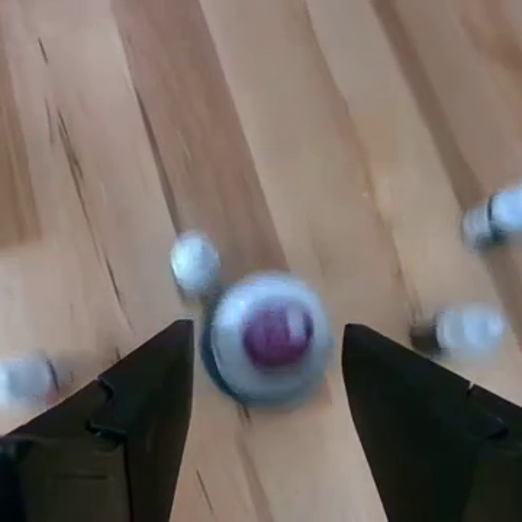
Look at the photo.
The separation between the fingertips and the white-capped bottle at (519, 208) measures 5.1 inches.
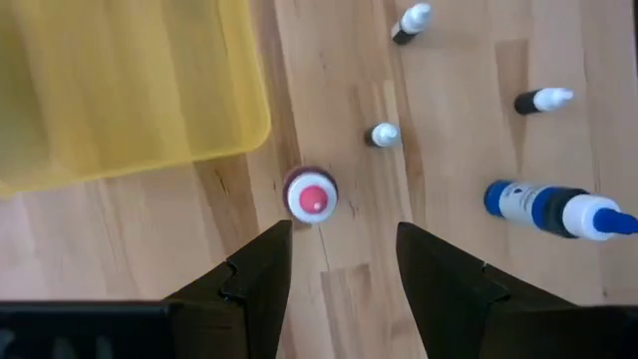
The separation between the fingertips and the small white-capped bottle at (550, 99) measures 9.0 inches.
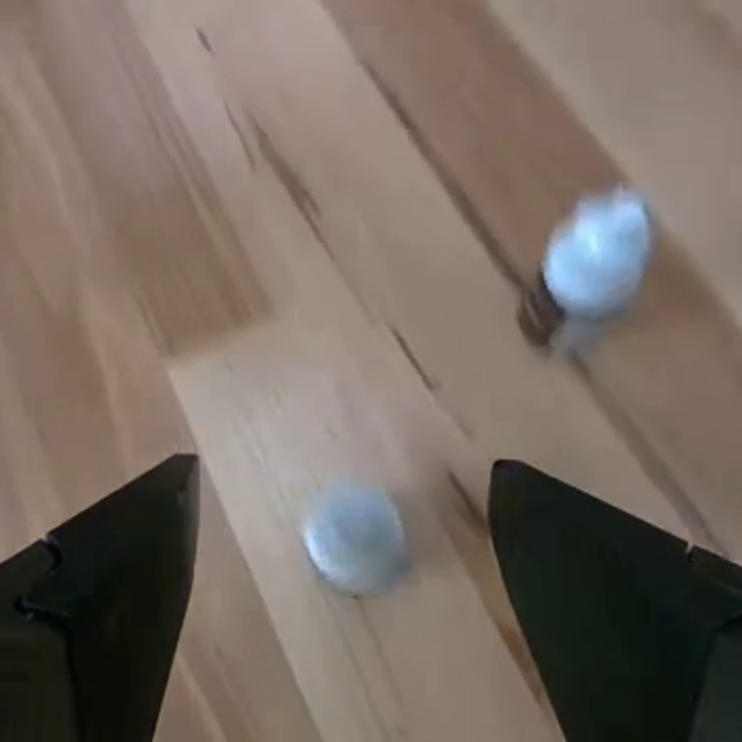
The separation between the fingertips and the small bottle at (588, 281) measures 2.6 inches.
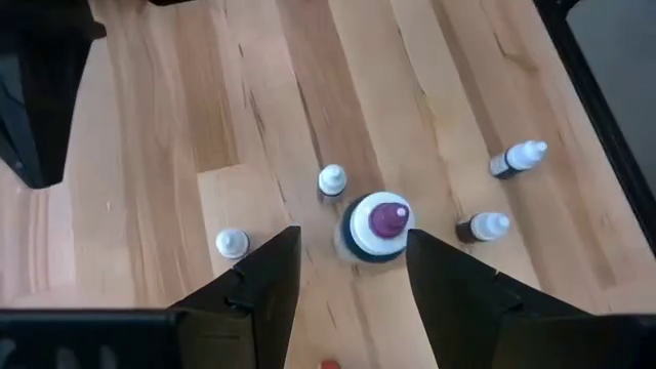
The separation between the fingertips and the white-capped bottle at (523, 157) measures 6.5 inches.
